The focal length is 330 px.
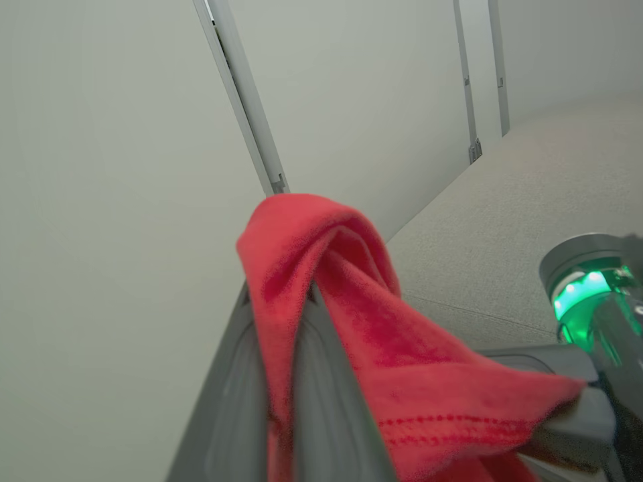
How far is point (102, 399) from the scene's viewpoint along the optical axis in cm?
54.2

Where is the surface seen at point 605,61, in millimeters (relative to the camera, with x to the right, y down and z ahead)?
(915, -579, 1077)

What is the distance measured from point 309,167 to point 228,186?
247 millimetres

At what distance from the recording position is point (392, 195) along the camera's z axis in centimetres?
115.1

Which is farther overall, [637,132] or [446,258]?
[637,132]

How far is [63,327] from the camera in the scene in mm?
486

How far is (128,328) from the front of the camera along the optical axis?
22.12 inches

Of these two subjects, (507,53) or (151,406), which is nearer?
(151,406)

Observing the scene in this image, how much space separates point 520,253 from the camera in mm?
500

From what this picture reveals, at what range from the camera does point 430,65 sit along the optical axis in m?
1.227

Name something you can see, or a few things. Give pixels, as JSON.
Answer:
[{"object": "cloth", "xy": [394, 347]}]

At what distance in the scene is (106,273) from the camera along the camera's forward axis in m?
0.526

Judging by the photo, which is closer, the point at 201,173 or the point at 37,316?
the point at 37,316

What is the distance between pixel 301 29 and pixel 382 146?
1.453ft

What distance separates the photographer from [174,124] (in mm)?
581

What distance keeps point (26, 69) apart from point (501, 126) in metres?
1.575

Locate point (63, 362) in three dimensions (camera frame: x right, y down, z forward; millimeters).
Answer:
(-422, 201, 491)

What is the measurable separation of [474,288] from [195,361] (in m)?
0.547
